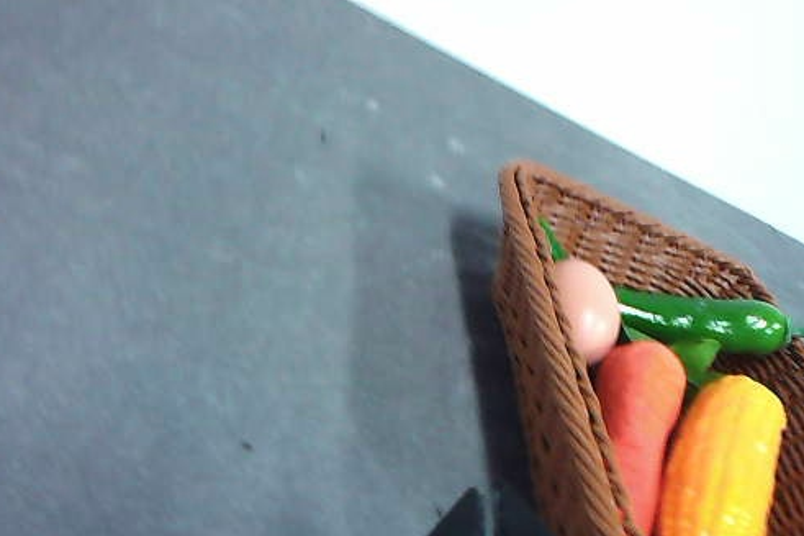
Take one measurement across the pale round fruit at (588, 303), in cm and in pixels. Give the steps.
True size ~ 5.3 cm
Edges: (572, 258), (607, 355)
Size in the image = sqrt((607 - 572)**2 + (355 - 258)**2) = 103 px
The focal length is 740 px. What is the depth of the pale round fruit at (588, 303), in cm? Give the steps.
Distance = focal length * true size / size in the image = 740 * 5.3 / 103 = 38.1 cm
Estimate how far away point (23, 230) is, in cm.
27.6
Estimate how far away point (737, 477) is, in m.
0.299
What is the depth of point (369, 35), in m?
0.623
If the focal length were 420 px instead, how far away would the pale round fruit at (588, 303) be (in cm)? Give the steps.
Distance = focal length * true size / size in the image = 420 * 5.3 / 103 = 21.6 cm
